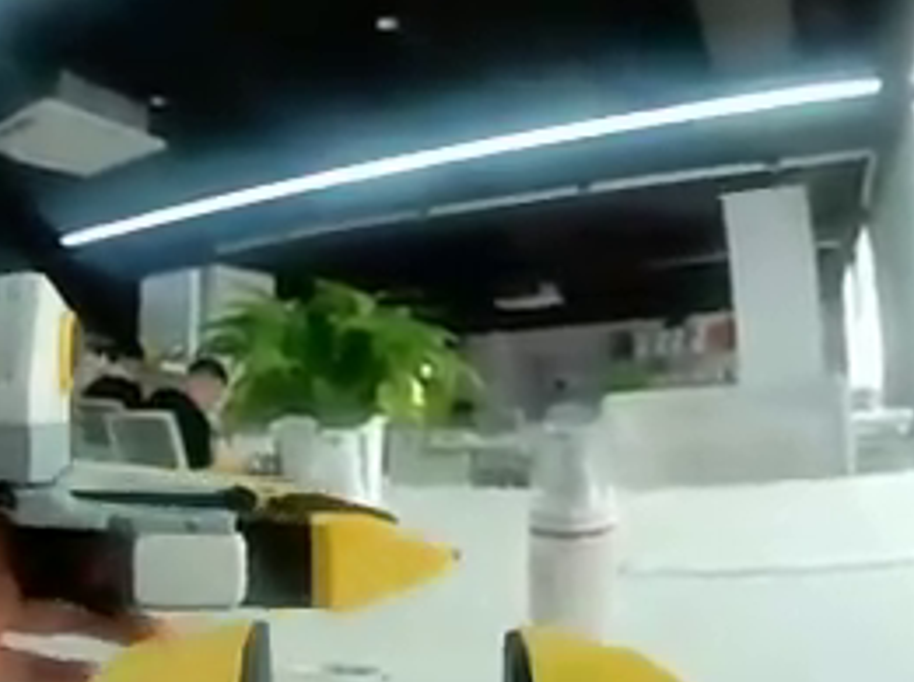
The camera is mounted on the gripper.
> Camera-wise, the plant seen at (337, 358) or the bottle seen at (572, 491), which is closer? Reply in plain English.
When the plant seen at (337, 358) and the bottle seen at (572, 491) are compared by distance to the camera, the closer is the bottle.
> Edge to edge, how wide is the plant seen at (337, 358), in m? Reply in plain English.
The plant seen at (337, 358) is roughly 0.18 metres across.
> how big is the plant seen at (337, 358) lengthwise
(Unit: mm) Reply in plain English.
Based on the photo, the length of the plant seen at (337, 358) is estimated at 333 millimetres.
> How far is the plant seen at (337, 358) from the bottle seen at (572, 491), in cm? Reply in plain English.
The straight-line distance between the plant seen at (337, 358) and the bottle seen at (572, 491) is 70 centimetres.
